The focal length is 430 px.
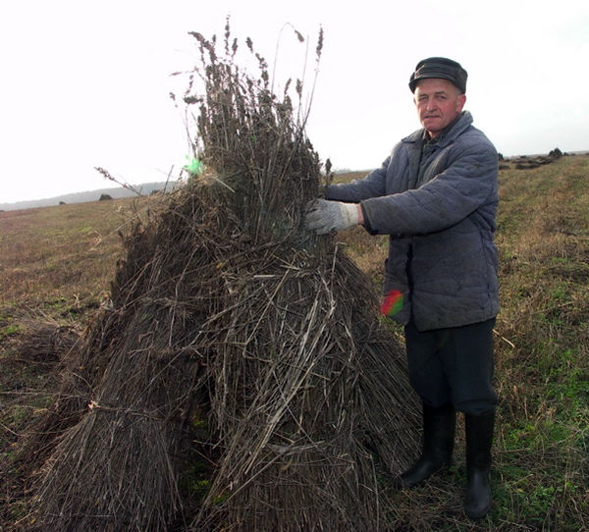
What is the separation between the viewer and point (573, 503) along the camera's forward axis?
7.97ft

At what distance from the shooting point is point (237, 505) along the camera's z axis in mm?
2113

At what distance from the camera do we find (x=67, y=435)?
8.57 feet

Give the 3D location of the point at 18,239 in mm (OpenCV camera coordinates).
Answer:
(-9926, -970, 15508)

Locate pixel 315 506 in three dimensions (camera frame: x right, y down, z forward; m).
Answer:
(0.10, 1.19, 2.12)

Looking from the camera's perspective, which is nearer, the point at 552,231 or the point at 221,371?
the point at 221,371

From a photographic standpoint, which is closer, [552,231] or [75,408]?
[75,408]

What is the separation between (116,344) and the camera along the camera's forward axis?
279 centimetres

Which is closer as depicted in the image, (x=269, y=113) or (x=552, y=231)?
(x=269, y=113)

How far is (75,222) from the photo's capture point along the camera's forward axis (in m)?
19.8

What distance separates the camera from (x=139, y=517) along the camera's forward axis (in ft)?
7.59

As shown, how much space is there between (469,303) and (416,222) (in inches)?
23.0

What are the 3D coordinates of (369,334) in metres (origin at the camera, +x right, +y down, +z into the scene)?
(0.48, 0.44, 2.77)

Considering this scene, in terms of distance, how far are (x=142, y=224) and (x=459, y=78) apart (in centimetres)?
209

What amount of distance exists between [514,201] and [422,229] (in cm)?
1273

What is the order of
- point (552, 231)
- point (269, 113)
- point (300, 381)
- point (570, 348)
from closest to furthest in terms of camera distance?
point (300, 381) → point (269, 113) → point (570, 348) → point (552, 231)

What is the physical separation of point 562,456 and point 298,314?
2000mm

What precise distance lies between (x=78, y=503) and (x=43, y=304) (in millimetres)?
4778

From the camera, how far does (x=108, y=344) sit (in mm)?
2873

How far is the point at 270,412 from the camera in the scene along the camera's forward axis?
2104mm

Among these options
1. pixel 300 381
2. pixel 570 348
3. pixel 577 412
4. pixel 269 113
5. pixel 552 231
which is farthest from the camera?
pixel 552 231

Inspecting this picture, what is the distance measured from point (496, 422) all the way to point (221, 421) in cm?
209

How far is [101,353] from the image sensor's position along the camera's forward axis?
9.30ft
